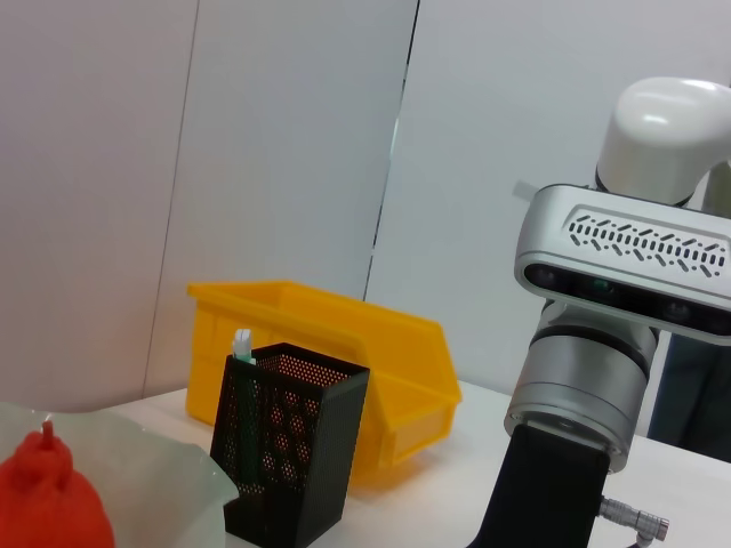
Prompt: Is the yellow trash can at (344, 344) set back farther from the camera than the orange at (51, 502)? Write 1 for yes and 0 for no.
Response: 1

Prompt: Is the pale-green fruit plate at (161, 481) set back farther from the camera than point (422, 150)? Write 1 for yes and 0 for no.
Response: 0

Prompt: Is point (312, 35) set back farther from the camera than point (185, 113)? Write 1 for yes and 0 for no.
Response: 1

